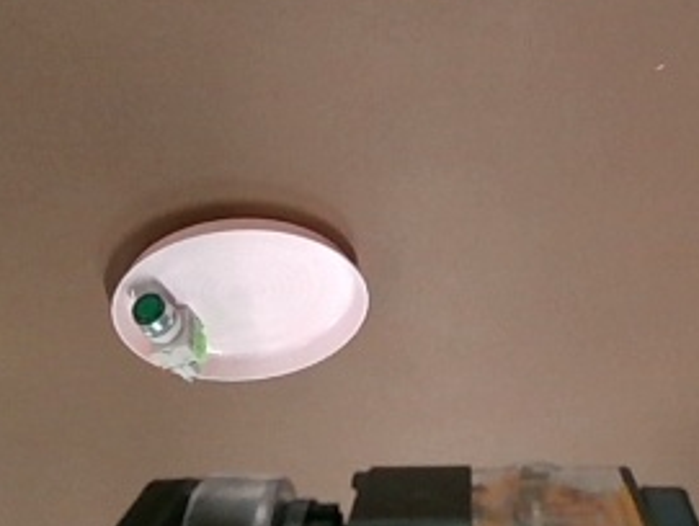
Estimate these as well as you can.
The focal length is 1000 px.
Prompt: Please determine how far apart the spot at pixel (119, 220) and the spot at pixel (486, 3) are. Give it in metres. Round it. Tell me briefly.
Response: Looks like 0.29 metres.

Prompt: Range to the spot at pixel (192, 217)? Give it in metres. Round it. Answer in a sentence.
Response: It's roughly 0.69 metres from the lens.

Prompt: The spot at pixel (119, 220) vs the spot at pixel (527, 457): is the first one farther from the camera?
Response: no

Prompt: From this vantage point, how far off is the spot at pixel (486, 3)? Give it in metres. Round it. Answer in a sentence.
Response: I'd estimate 0.57 metres.

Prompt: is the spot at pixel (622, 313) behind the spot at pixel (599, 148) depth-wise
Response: yes

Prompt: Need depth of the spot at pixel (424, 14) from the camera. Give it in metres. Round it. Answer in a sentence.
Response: It's 0.57 metres away.

